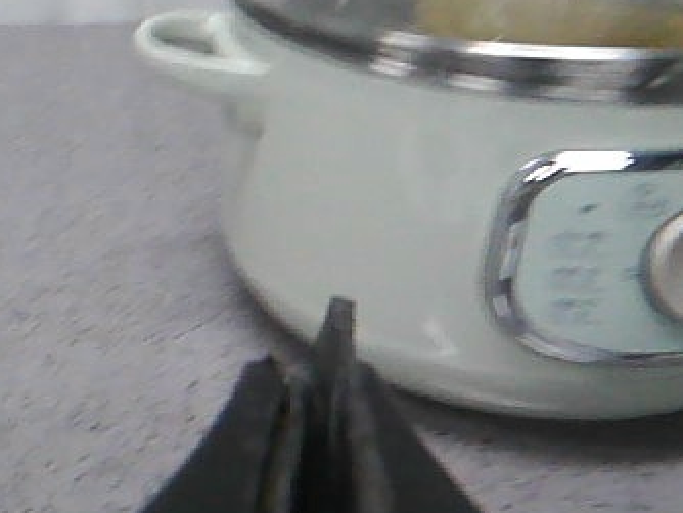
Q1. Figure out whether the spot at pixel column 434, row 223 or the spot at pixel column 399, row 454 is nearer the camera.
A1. Going with the spot at pixel column 399, row 454.

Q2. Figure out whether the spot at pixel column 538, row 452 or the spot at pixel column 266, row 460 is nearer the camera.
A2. Going with the spot at pixel column 266, row 460.

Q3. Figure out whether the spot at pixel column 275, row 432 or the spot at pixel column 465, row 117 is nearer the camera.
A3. Going with the spot at pixel column 275, row 432.

